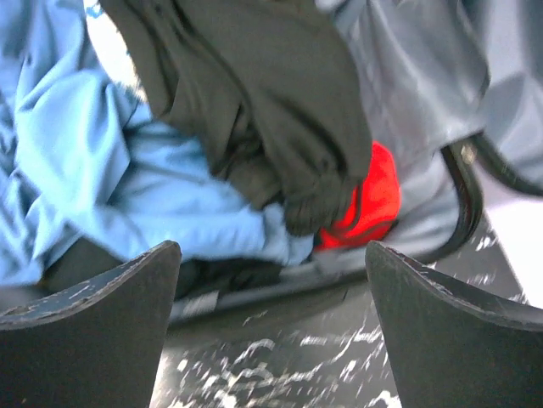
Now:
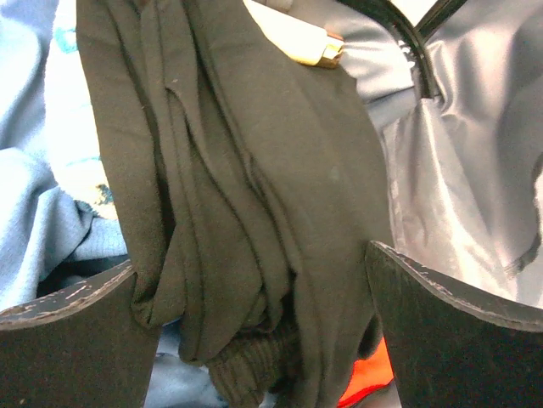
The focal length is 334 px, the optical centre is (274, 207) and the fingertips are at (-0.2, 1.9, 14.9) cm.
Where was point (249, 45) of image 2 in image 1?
out of view
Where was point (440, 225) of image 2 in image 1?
[406, 82]
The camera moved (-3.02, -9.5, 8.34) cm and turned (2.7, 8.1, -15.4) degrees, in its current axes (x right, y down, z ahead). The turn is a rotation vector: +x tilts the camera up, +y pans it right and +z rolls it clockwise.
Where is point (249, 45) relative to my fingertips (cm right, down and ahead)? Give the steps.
Match in image 1: out of view, so can't triangulate
Depth ≈ 15.0 cm
Right of the camera = (x − centre x) × depth ÷ focal length = (249 − 274) × 15.0 ÷ 334 = -1.1 cm
Down from the camera = (y − centre y) × depth ÷ focal length = (45 − 207) × 15.0 ÷ 334 = -7.3 cm
Offset = (right, down, depth) − fingertips = (-1.1, -7.3, 15.0) − (-0.2, 1.9, 14.9) = (-0.9, -9.2, 0.1) cm
Would closing now pinch that exact spot? no
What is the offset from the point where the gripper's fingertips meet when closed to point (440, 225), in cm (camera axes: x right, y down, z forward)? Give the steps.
Match in image 1: (406, 82)
Lens distortion: small
Without the rotation = (406, 82) rotated by (-2.7, -8.1, 15.4) degrees = (377, 136)
Disparity in y = 136 − 225 = -89 px
Pixels from centre = 136 − 207 = -71 px
Depth = (focal length × move down − pixels from centre × move ahead) ÷ disparity = (334 × (-9.5) − (-71) × 8.34) ÷ (-89) = (-3173 − (-592.14)) ÷ (-89) = -2580.86 ÷ (-89) = 29.0 cm
Right of the camera ≈ 14.6 cm
Down from the camera ≈ 1.6 cm
Offset = (right, down, depth) − fingertips = (14.6, 1.6, 29.0) − (-0.2, 1.9, 14.9) = (14.8, -0.3, 14.1) cm
Would closing now pinch that exact spot? no
